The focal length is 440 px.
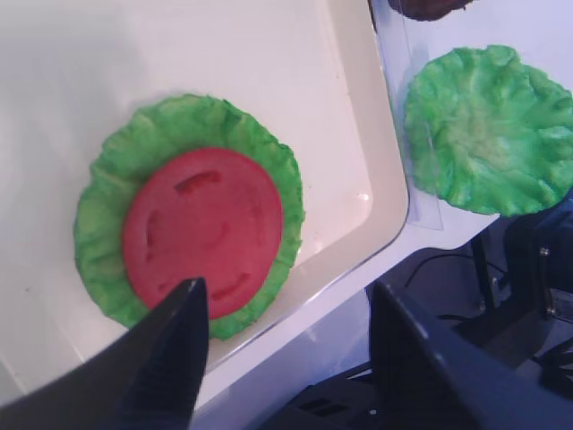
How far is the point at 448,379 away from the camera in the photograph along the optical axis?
0.236 feet

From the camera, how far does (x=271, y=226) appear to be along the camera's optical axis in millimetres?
221

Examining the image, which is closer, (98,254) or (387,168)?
(98,254)

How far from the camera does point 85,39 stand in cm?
19.2

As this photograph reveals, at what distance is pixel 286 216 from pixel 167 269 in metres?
0.07

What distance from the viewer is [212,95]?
0.23m

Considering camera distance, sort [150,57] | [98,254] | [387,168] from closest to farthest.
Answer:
[98,254] → [150,57] → [387,168]

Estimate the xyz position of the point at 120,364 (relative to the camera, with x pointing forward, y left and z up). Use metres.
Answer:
(0.076, 0.029, -0.029)

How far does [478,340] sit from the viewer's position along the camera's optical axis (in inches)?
16.99

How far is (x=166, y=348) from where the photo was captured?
84 mm

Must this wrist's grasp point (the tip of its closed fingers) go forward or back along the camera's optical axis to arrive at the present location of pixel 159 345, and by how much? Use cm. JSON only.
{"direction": "back", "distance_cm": 3.8}

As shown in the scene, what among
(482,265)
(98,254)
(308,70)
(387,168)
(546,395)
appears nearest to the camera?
(546,395)

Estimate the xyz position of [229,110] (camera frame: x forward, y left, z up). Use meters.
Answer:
(0.203, 0.027, 0.039)

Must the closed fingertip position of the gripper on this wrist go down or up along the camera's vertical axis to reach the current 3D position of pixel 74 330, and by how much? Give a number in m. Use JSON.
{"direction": "down", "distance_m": 0.035}

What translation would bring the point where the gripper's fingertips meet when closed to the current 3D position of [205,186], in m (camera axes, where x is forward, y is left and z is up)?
(0.076, 0.038, 0.032)

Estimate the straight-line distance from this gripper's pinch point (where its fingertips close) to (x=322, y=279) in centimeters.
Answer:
14.5

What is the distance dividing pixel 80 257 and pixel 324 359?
0.647 feet

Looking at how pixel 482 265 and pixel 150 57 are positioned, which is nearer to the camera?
pixel 150 57

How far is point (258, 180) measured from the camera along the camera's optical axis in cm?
21.2

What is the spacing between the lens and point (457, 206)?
32.4 centimetres

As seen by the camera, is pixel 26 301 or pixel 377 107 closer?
pixel 26 301

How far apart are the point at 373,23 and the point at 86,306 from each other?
213 millimetres

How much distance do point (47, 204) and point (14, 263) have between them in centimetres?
2.8

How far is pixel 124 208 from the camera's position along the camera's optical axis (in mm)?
188

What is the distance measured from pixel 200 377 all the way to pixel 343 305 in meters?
0.22

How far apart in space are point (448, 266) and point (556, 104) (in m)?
1.31

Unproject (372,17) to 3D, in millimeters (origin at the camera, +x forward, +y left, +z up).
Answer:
(251, -48, 101)
